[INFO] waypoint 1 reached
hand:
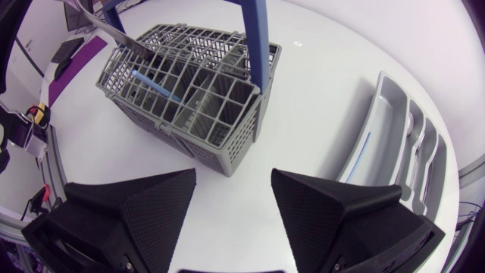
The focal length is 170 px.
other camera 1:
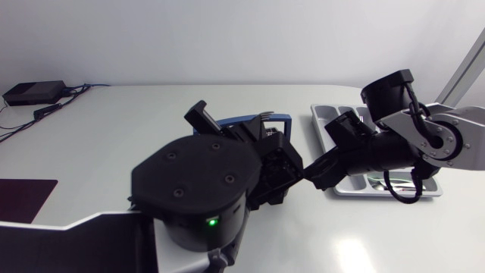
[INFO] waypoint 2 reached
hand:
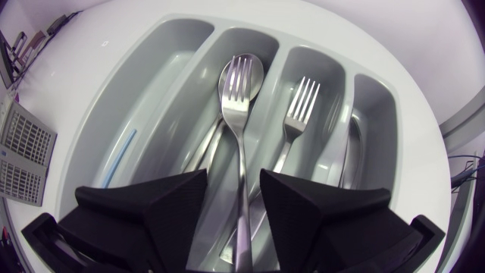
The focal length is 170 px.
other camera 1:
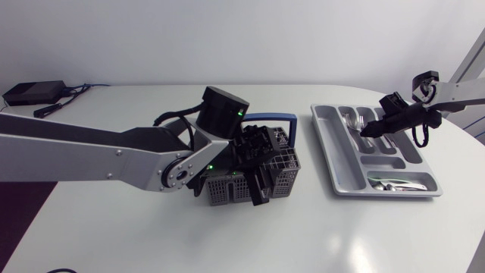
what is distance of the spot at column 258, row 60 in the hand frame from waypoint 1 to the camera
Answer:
The spot at column 258, row 60 in the hand frame from waypoint 1 sits about 128 millimeters away.
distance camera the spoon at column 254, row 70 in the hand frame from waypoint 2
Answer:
Depth: 163 millimeters.
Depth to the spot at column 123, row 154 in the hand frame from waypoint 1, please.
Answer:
Roughly 259 millimeters.
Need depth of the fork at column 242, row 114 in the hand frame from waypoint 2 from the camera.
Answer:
Looks like 147 millimeters.
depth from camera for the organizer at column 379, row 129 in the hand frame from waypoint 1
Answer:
It's roughly 253 millimeters from the lens.
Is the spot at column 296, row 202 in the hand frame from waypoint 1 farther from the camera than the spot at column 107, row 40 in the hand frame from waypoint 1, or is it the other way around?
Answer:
I'd go with the spot at column 107, row 40 in the hand frame from waypoint 1.
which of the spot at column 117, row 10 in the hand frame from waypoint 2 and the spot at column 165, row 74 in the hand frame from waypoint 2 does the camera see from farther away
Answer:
The spot at column 117, row 10 in the hand frame from waypoint 2.
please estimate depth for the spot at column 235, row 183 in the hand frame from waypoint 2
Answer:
Depth: 126 millimeters.
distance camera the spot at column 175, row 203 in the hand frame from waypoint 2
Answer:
Close to 71 millimeters.
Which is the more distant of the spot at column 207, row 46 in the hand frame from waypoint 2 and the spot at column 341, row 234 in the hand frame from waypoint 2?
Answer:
Probably the spot at column 207, row 46 in the hand frame from waypoint 2.
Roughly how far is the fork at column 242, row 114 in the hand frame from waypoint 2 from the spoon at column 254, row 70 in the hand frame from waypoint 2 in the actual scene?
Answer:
approx 50 millimeters
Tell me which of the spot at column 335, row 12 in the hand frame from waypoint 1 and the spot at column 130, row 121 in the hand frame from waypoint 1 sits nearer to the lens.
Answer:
The spot at column 130, row 121 in the hand frame from waypoint 1 is nearer.
